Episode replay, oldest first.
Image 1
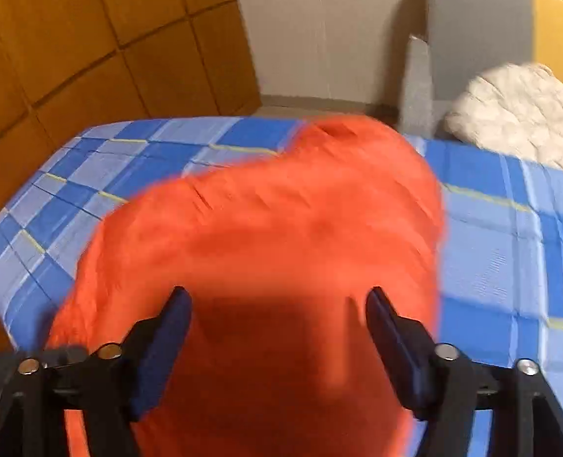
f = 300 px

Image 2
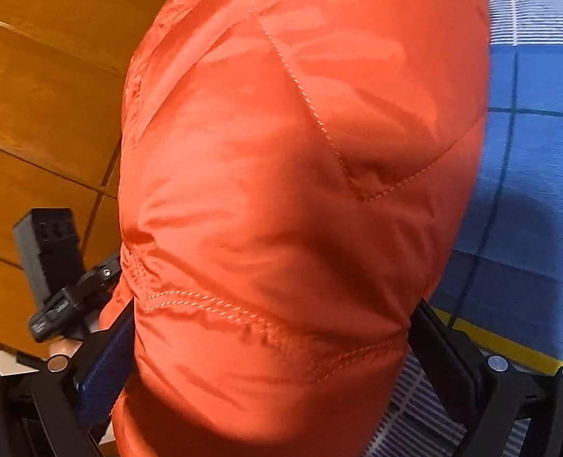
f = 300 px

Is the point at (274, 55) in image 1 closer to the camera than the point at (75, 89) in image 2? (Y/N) N
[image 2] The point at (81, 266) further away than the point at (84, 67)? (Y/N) N
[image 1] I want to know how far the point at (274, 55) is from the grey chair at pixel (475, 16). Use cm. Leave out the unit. 109.0
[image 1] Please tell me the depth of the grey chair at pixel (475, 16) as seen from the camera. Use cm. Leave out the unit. 61.8
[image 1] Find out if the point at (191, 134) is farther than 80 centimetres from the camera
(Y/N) N
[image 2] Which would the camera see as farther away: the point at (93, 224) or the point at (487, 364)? point at (93, 224)
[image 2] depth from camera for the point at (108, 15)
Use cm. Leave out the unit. 73.5
